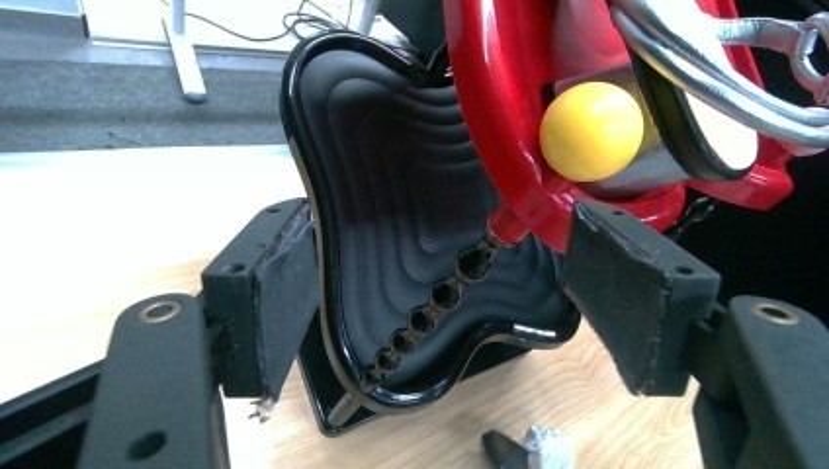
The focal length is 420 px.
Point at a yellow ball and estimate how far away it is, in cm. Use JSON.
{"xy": [595, 122], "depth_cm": 12.9}
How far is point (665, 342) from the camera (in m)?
0.074
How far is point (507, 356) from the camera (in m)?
0.489
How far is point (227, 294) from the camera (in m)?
0.071
